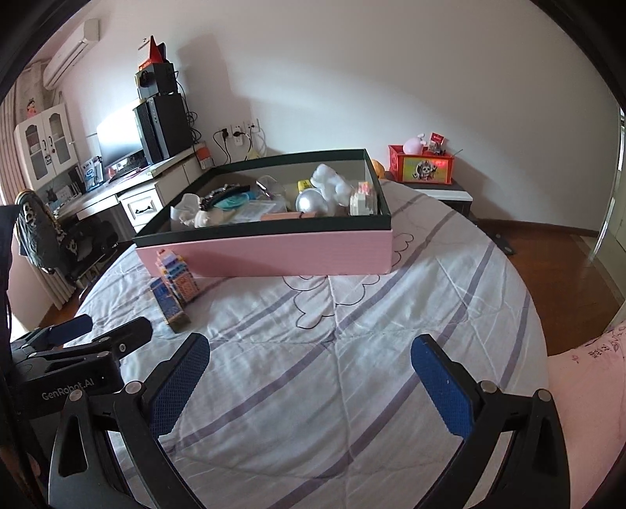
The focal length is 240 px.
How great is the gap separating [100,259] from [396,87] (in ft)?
7.327

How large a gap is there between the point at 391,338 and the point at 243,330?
11.3cm

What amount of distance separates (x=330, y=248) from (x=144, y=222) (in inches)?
48.20

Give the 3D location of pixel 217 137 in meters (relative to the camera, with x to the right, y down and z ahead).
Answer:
(-0.544, -0.786, 1.227)

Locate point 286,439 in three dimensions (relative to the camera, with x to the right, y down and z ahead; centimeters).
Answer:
(-1.3, 9.9, 11.5)

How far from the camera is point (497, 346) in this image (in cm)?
13.0

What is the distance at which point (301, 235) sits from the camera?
197mm

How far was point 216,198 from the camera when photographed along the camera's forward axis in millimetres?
265

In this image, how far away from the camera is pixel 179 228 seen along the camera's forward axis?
270 mm

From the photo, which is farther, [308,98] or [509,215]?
[509,215]

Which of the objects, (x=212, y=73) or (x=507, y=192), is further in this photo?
(x=507, y=192)

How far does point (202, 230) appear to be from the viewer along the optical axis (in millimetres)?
208

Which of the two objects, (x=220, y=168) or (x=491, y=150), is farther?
(x=491, y=150)

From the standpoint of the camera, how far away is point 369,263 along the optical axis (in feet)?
0.676

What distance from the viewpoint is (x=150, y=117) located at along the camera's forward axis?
85.1 cm

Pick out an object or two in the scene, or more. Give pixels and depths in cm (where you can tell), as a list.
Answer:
- pink pillow [587,392]
- monitor [117,141]
- red box [421,165]: 105.1 cm

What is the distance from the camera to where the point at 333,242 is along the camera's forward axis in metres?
0.197

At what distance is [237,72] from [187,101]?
36.8 centimetres
